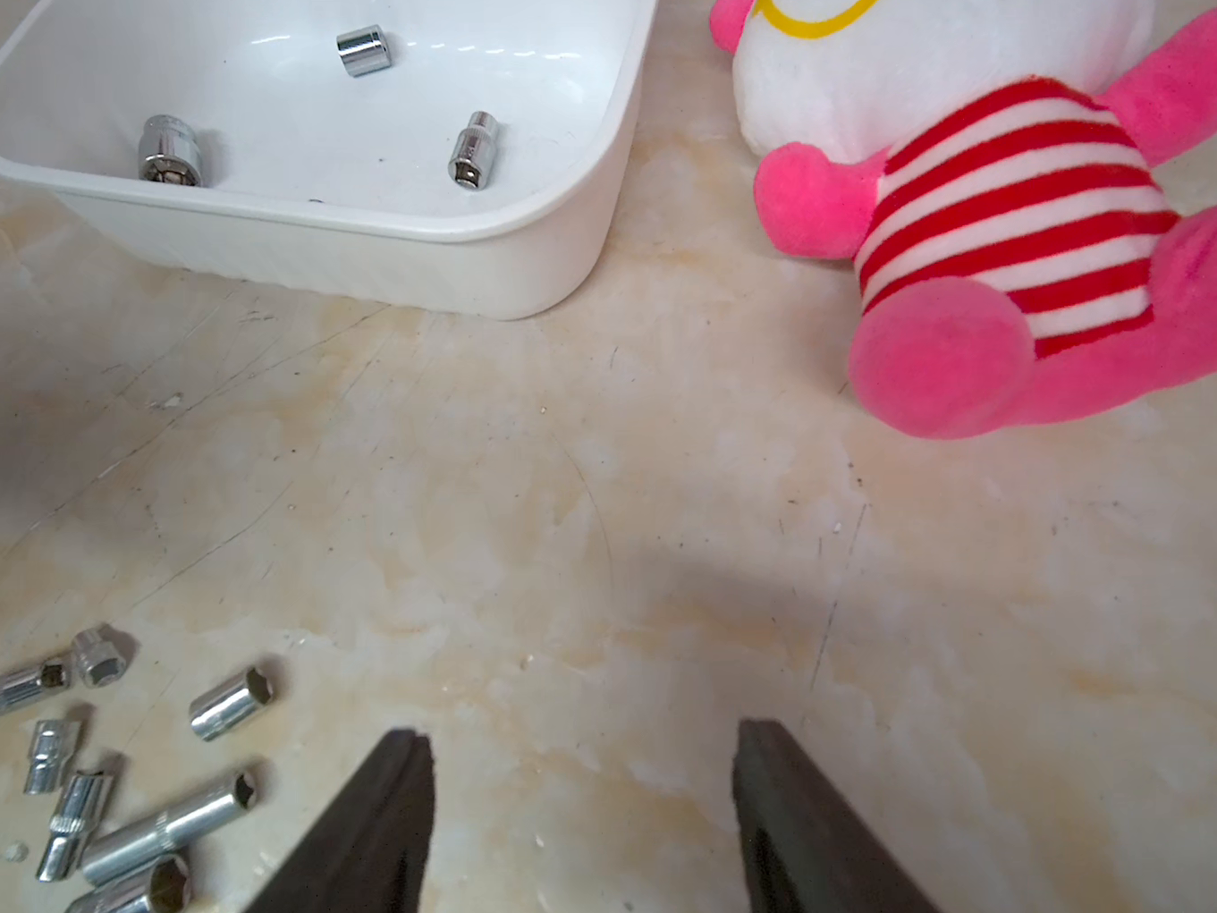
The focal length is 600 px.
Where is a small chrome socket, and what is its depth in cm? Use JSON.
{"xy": [477, 142], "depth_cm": 25.6}
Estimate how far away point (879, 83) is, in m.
0.18
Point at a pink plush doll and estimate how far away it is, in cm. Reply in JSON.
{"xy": [930, 42], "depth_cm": 16.8}
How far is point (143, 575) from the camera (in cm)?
21.5
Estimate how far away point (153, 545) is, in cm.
21.9
